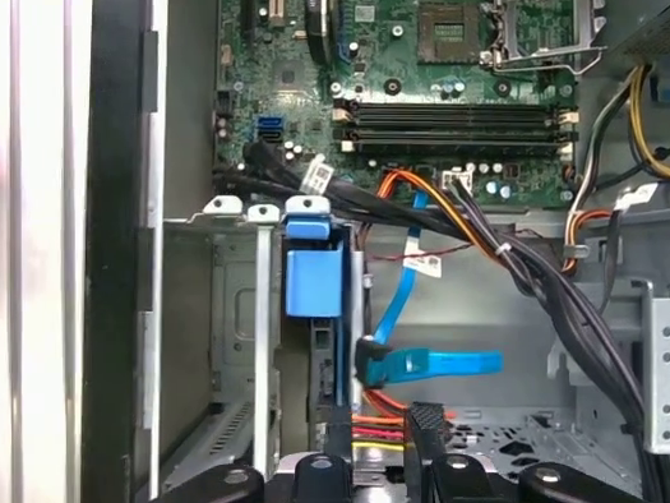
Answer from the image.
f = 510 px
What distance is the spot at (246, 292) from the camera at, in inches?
14.3in.
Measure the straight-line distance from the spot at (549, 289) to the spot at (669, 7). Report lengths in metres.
0.158m.
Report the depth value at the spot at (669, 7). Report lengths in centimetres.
24.9cm.
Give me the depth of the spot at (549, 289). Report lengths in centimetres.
26.8cm.
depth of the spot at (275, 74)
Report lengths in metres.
0.347m.
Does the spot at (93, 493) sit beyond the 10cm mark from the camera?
Yep.
